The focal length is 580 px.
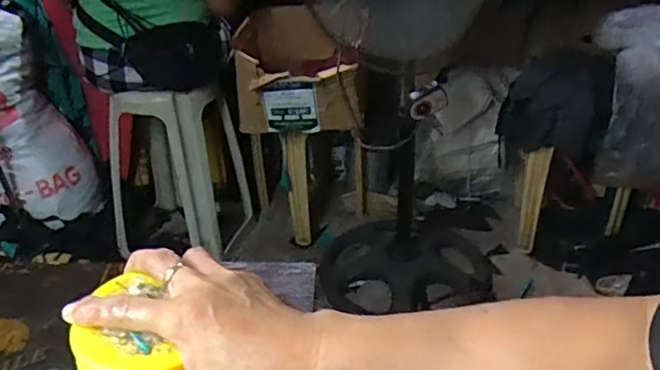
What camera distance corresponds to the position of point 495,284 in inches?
64.42

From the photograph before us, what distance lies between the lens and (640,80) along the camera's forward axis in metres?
1.390

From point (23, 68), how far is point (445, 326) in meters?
1.839

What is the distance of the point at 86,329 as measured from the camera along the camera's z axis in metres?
0.355

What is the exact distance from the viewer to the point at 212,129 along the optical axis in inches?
68.35

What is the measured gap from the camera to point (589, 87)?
56.08 inches

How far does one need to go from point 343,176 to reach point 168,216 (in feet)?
2.085

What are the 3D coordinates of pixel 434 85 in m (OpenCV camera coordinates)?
(0.237, -0.227, 1.315)

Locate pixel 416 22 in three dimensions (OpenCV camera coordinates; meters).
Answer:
(0.215, -0.406, 1.447)

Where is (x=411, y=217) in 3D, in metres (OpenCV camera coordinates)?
(0.263, 0.107, 1.884)

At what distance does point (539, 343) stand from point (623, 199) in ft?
4.474

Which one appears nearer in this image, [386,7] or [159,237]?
[386,7]

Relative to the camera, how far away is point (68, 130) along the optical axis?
1868mm

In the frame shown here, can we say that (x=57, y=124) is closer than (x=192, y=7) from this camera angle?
No

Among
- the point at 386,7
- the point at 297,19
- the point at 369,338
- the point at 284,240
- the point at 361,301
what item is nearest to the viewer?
the point at 369,338

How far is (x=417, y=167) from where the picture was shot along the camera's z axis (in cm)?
182.1

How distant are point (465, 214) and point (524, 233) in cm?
24.8

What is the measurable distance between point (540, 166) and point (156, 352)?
4.525ft

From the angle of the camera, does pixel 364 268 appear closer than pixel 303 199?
Yes

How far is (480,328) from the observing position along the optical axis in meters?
0.346

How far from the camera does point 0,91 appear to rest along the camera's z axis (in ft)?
5.561

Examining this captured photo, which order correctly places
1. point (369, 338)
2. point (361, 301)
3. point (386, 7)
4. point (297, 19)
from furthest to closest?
point (297, 19), point (361, 301), point (386, 7), point (369, 338)

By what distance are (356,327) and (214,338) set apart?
0.084 m
